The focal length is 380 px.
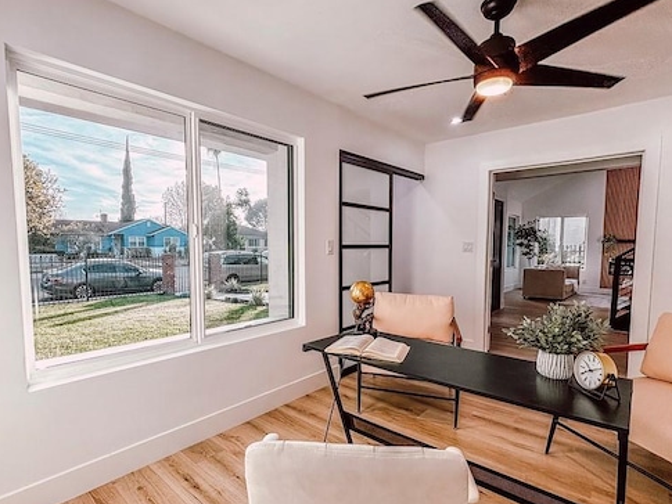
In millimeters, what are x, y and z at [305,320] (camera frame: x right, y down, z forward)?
(-264, 581, 3169)

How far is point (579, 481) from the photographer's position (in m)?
2.04

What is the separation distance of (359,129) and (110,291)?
2639 millimetres

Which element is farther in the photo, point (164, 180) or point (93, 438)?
point (164, 180)

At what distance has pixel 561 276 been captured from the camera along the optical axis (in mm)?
8230

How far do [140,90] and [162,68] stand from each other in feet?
0.62

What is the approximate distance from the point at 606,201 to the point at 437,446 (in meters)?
9.76

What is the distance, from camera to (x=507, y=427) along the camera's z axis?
266 centimetres

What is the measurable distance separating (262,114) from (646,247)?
11.1 ft

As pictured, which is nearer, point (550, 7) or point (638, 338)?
point (550, 7)

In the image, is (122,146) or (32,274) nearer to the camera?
(32,274)

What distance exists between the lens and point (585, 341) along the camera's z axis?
169 centimetres

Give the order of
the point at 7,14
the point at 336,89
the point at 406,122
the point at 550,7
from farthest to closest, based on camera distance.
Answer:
the point at 406,122 → the point at 336,89 → the point at 550,7 → the point at 7,14

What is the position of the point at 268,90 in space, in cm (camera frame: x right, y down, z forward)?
(-51, -117, 285)

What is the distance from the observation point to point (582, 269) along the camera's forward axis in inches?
402

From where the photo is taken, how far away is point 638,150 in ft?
11.6

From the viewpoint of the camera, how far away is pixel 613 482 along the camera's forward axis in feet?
6.63

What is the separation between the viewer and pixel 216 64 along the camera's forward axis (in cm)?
251

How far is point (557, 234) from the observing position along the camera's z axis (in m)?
10.5

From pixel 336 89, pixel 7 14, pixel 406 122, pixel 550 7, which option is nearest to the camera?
pixel 7 14

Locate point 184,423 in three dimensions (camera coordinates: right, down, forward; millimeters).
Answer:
(-947, 1070, 2280)

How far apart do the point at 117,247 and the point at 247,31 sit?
1.47m

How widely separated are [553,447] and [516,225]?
347 inches
